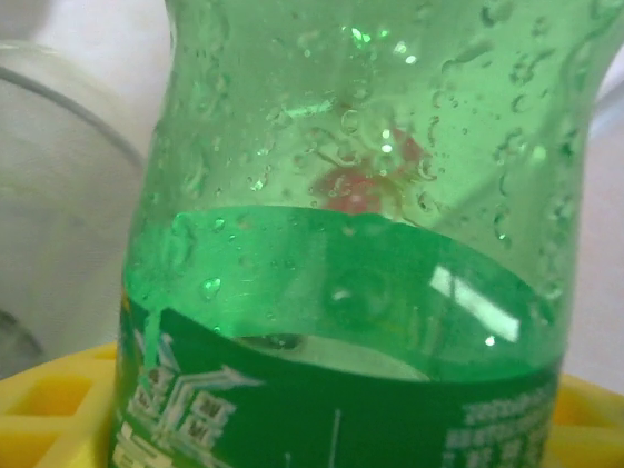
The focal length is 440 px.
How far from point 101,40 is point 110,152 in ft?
0.523

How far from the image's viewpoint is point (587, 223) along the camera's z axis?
70.7 centimetres

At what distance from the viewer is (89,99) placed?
0.968 feet

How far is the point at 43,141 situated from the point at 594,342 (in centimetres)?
76.7

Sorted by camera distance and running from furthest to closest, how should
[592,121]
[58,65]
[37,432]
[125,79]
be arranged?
[592,121]
[125,79]
[58,65]
[37,432]

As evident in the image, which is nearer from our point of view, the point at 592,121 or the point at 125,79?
the point at 125,79

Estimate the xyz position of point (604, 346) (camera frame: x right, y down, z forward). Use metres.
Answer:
(0.442, 0.170, 0.669)

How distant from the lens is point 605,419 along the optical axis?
0.214ft

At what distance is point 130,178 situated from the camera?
303 millimetres

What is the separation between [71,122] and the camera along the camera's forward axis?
0.294 metres

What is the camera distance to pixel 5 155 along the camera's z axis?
0.294 m

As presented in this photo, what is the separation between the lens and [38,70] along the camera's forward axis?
0.282 metres

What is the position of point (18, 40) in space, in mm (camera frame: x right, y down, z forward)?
(-259, -170, 368)

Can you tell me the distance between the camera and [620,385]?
649 mm

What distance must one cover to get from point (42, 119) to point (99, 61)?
148 millimetres

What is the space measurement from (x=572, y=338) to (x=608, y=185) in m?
0.249

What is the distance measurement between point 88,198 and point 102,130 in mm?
50

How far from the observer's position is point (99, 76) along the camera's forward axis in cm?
41.9

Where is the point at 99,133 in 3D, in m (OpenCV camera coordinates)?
(-0.149, -0.070, 0.299)

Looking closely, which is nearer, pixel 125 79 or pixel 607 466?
pixel 607 466

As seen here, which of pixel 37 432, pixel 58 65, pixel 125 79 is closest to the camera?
pixel 37 432

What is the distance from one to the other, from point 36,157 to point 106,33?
0.157 meters
